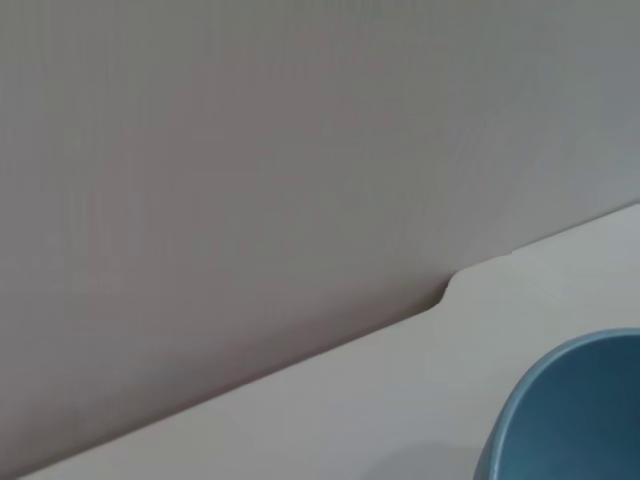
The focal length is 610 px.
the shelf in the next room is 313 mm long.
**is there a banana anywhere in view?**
no, there's no banana.

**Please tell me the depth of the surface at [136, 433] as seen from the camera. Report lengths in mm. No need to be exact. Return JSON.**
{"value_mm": 324}

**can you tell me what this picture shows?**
part of a round, open container sits on a pale surface with a plain greyish wall or panel behind it.

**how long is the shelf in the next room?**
the shelf in the next room is 313 mm long.

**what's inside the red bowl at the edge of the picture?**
the round container there is blue, not red, and nothing can be seen in the part that's in view.

